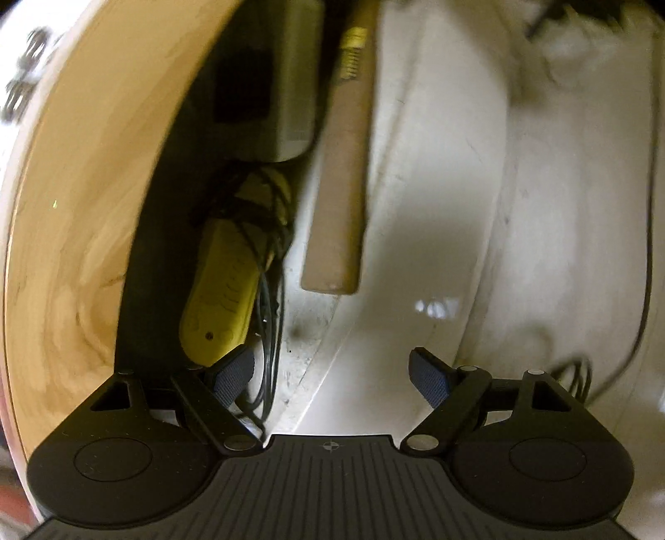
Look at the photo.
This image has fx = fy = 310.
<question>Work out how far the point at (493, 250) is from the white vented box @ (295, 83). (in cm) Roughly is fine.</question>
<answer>19</answer>
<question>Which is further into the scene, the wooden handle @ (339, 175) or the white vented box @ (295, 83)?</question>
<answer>white vented box</answer>
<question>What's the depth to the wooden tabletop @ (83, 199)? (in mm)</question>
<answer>76</answer>
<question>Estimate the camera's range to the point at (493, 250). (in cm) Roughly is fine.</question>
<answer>21</answer>
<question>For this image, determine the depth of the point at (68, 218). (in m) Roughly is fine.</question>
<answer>0.07</answer>
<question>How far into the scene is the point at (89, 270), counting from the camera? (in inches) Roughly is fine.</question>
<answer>3</answer>
